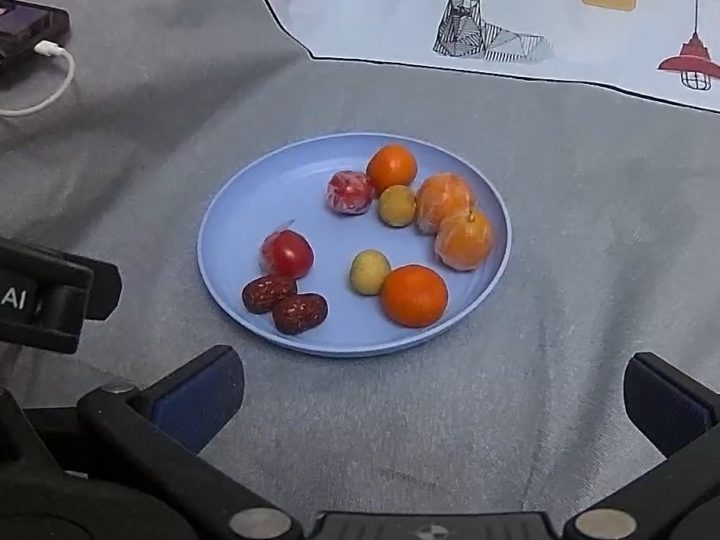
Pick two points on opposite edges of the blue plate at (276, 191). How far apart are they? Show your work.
True size ≈ 19.6 cm
Edges: (198, 244), (510, 244)
Apparent size = 510 − 198 = 312 px
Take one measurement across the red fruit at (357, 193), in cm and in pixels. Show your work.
True size ≈ 3.3 cm
Edges: (327, 190), (375, 195)
Apparent size = √((375 − 327)² + (195 − 190)²) = 48 px
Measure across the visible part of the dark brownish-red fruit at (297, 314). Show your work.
True size ≈ 3.1 cm
Edges: (273, 319), (327, 308)
Apparent size = √((327 − 273)² + (319 − 308)²) = 55 px
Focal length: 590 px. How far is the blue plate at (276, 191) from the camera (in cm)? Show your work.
Depth = focal length × true size / apparent size = 590 × 19.6 / 312 = 37.1 cm
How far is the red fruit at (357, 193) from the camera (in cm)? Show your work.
Depth = focal length × true size / apparent size = 590 × 3.3 / 48 = 40.6 cm
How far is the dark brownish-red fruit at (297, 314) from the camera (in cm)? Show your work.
Depth = focal length × true size / apparent size = 590 × 3.1 / 55 = 33.3 cm
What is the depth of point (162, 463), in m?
0.066
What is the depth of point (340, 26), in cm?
61.3
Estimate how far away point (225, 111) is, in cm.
47.8
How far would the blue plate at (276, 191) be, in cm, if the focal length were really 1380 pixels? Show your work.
Depth = focal length × true size / apparent size = 1380 × 19.6 / 312 = 86.7 cm
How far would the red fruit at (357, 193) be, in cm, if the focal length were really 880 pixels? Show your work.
Depth = focal length × true size / apparent size = 880 × 3.3 / 48 = 60.5 cm
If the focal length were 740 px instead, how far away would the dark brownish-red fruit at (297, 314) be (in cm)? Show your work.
Depth = focal length × true size / apparent size = 740 × 3.1 / 55 = 41.7 cm
